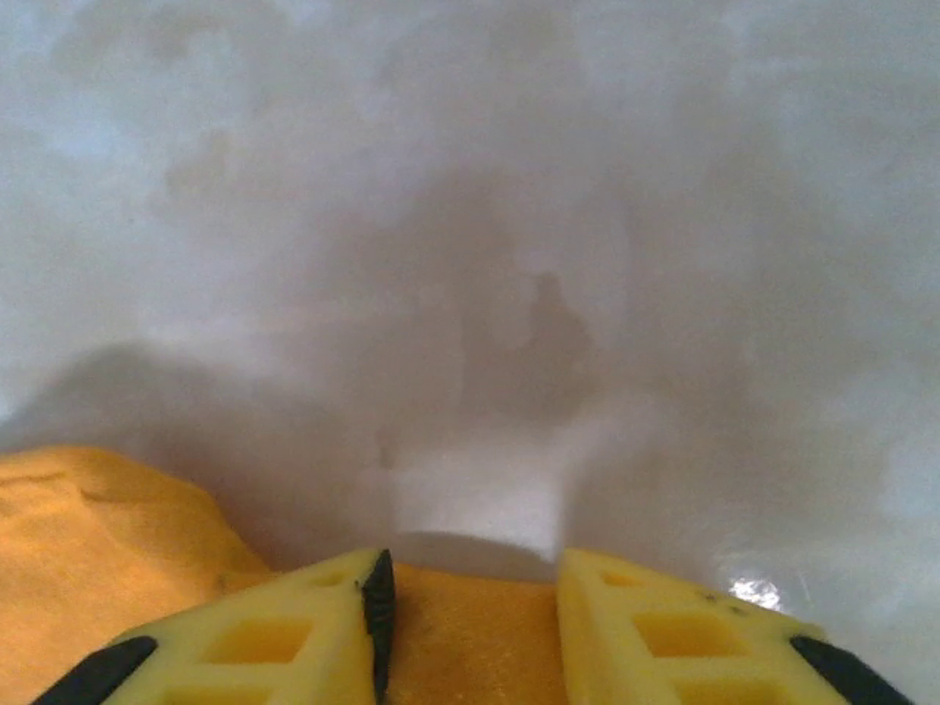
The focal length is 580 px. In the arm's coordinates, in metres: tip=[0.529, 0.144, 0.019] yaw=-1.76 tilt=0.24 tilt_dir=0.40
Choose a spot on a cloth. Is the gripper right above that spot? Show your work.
Cloth: pixel (112, 544)
Going straight down, the gripper lands at: (475, 572)
Gap right in the image ≈ -0.065 m
Gap up in the image ≈ 0.001 m
Image right, in the arm's axes = (cos(yaw), sin(yaw)) = (cos(-1.76), sin(-1.76)) = (-0.188, -0.982)
Image up, in the arm's axes = (-sin(yaw), cos(yaw)) = (0.982, -0.188)
Move = gap right × image right + gap up × image up = -0.065 × (-0.188, -0.982) + 0.001 × (0.982, -0.188) = (0.013, 0.064) m
Target = tip + move = (0.529, 0.144) + (0.013, 0.064) = (0.542, 0.208) m
Length of the move = √(0.013² + 0.064²) = 0.065 m
Lined up (within 0.02 m)? 0.065 ≥ 0.02, so no
